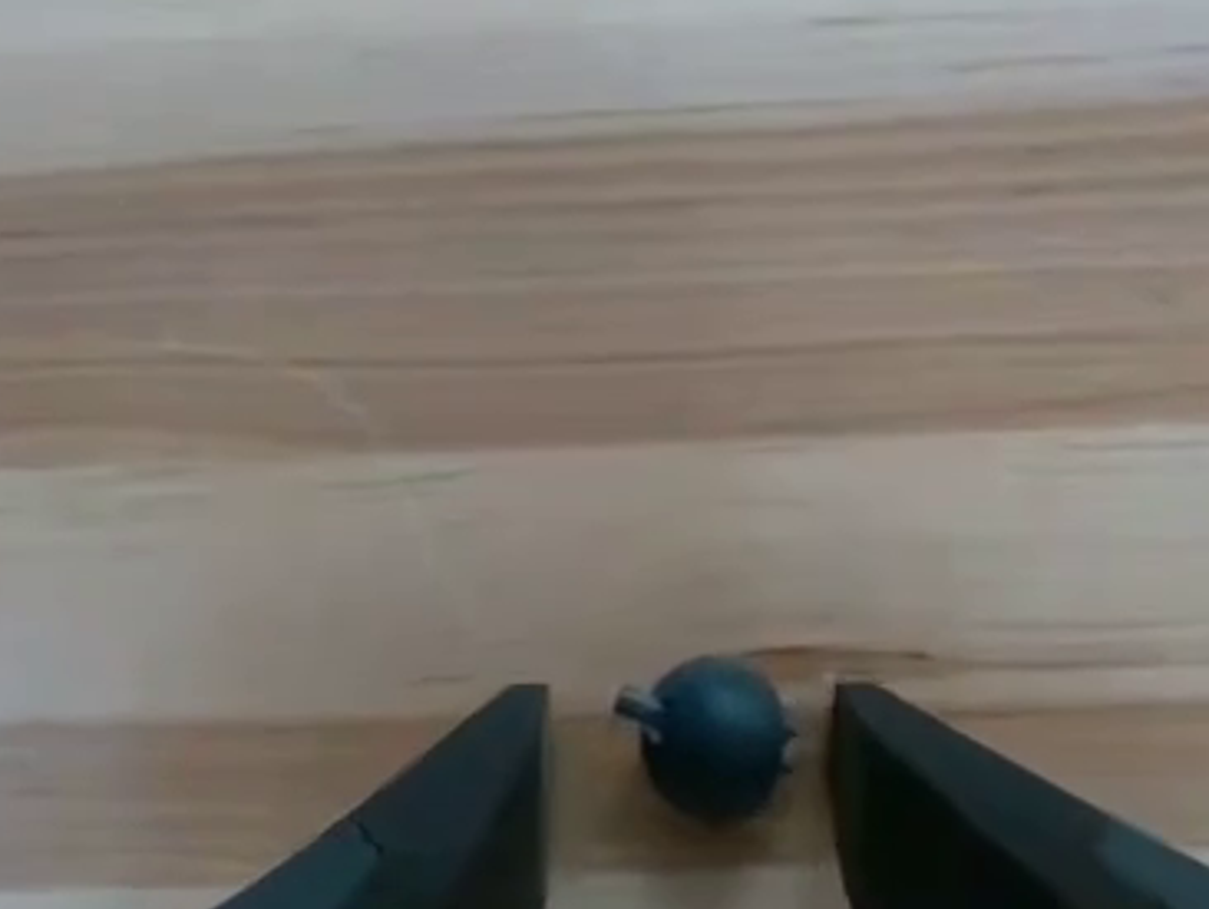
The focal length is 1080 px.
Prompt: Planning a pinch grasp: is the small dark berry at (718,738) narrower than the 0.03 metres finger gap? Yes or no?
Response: yes

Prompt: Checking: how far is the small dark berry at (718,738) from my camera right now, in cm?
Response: 10.3 centimetres

